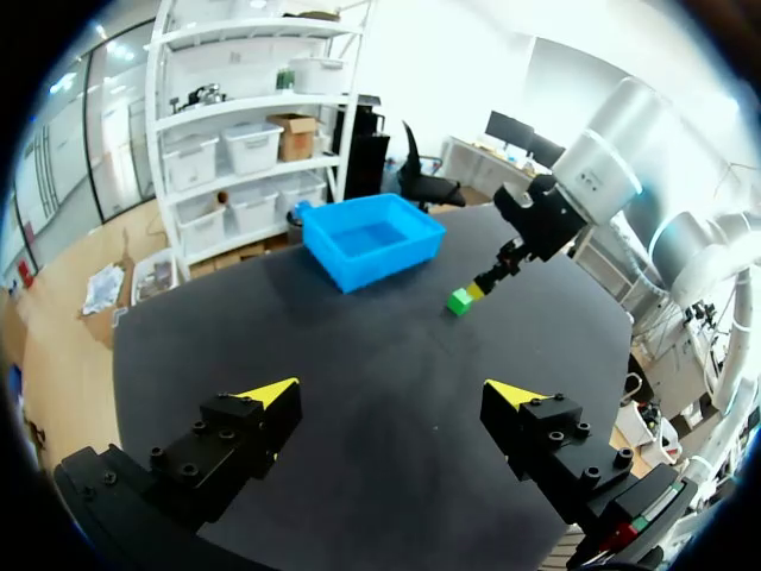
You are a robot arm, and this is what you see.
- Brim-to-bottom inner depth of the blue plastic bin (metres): 0.069 m
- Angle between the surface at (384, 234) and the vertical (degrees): 87°
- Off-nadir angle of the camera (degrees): 47°
